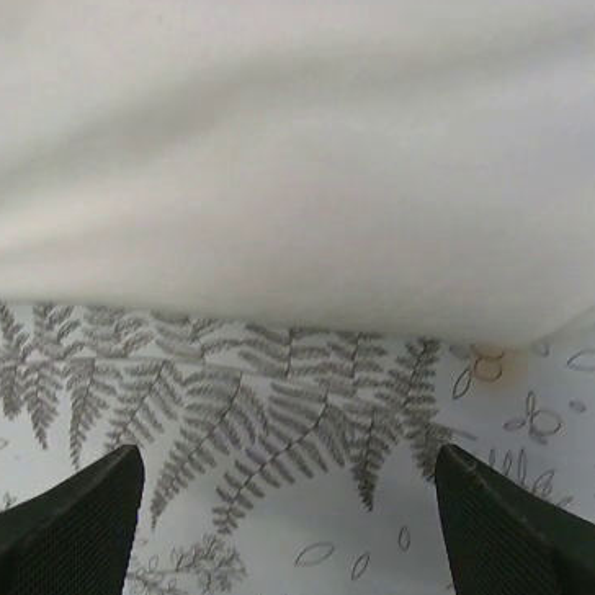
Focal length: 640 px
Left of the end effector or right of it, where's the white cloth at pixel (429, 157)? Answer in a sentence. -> It's right for the white cloth at pixel (429, 157).
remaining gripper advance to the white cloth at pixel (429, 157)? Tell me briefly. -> Still 65 mm.
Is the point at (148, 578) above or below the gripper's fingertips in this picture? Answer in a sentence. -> In the picture, the point at (148, 578) is below the gripper's fingertips.
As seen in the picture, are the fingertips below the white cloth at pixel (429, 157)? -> Yes.
